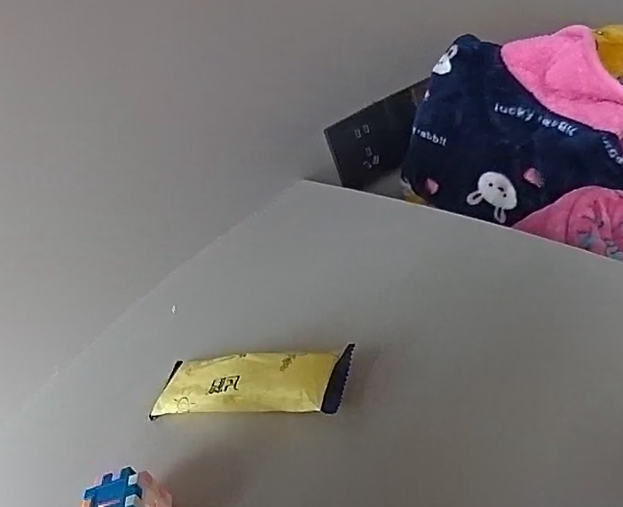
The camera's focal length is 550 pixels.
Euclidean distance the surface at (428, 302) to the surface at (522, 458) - 13.4 centimetres.
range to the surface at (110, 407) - 37.9 centimetres.
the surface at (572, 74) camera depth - 45.6 centimetres.
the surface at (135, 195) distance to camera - 48.7 centimetres.
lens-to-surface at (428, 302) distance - 33.6 centimetres.
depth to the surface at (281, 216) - 52.7 centimetres.
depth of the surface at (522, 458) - 21.8 centimetres.
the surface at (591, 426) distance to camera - 21.7 centimetres.
